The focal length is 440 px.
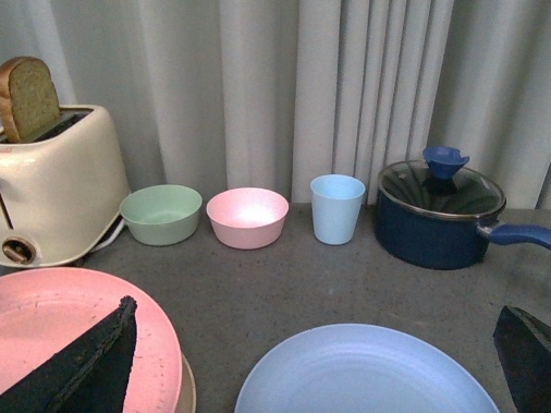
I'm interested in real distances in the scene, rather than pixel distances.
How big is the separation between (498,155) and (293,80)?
0.358m

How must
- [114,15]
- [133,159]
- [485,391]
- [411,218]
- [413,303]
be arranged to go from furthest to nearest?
1. [133,159]
2. [114,15]
3. [411,218]
4. [413,303]
5. [485,391]

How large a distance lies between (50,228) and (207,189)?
0.283m

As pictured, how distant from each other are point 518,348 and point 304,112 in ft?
1.942

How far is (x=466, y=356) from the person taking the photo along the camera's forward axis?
1.454 ft

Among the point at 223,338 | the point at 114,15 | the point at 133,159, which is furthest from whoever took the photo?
the point at 133,159

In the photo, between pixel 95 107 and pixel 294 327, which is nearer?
pixel 294 327

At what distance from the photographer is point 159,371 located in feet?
1.181

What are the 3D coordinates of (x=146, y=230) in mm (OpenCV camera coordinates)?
(-178, 33, 597)

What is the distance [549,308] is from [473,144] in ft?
0.895

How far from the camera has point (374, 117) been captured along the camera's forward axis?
0.653m

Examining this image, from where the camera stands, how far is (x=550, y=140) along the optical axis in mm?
654

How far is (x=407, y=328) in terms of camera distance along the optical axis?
1.570 ft

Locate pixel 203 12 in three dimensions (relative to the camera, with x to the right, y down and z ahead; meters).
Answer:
(-0.102, -0.274, 0.620)

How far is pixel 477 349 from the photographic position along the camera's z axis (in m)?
0.452

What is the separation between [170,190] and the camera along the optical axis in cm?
69.1

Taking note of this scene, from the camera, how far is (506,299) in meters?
0.523

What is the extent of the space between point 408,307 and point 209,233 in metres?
0.300

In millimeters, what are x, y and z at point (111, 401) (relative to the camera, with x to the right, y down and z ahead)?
(-33, 39, 85)

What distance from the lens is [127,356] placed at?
0.093m

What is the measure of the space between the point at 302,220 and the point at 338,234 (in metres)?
0.086

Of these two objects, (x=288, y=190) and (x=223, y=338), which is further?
(x=288, y=190)

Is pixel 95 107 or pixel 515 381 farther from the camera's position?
pixel 95 107
